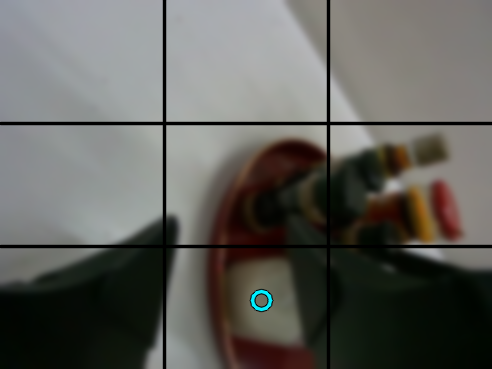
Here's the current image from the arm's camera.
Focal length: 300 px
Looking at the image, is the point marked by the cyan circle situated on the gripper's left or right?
Right
